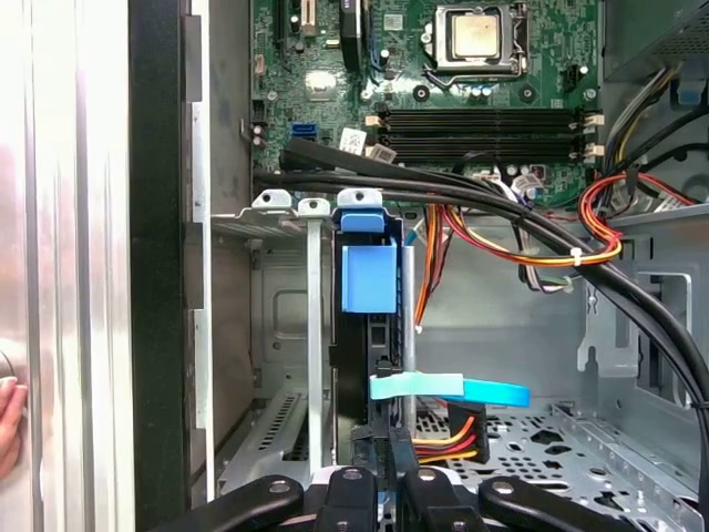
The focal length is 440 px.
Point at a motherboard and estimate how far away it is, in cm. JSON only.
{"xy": [427, 83], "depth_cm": 30.8}
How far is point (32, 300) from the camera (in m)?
0.331
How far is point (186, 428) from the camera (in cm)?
15.7
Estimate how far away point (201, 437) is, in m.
0.164
